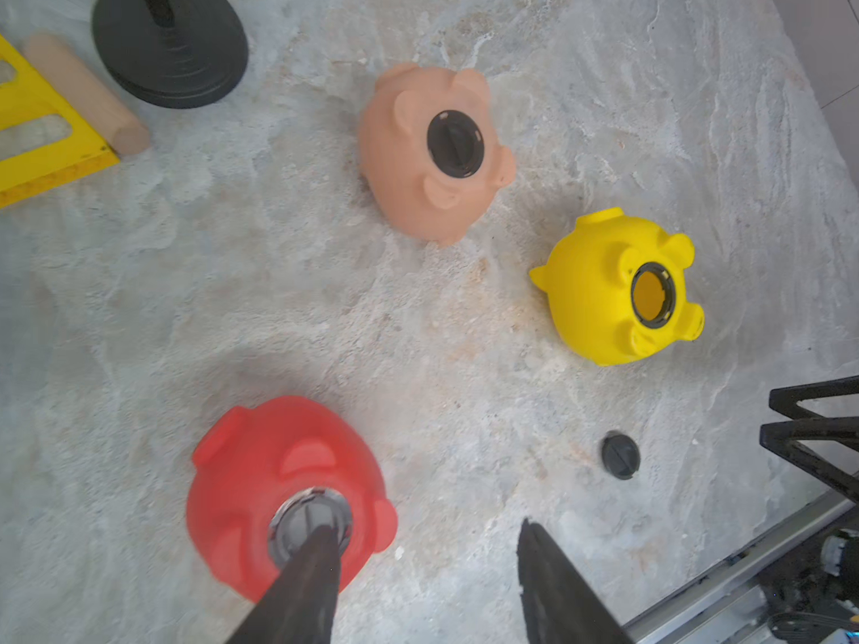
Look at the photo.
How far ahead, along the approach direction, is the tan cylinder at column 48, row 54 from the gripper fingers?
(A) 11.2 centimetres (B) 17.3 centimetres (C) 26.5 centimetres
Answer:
(C)
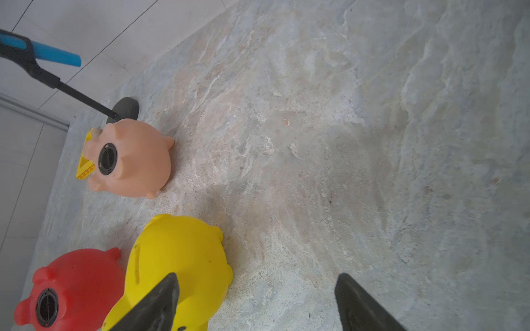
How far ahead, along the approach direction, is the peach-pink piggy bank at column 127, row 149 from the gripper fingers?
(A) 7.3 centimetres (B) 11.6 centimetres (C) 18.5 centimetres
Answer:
(C)
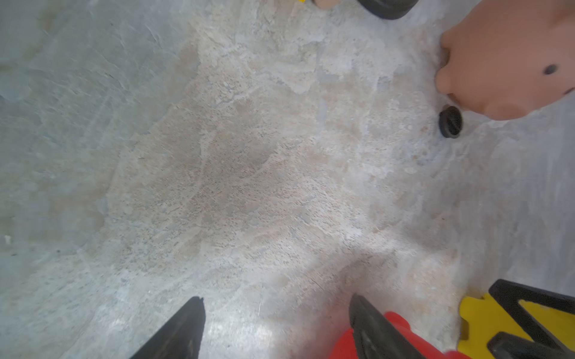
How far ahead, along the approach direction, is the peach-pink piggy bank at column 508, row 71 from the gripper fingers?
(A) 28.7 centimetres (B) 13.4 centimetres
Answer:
(B)
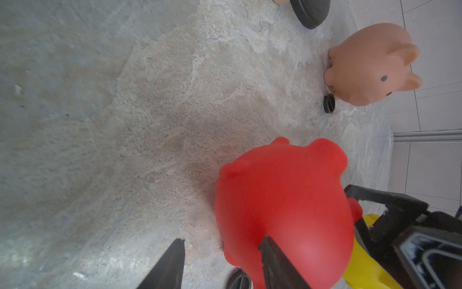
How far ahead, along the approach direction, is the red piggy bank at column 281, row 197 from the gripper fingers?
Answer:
1.7 centimetres
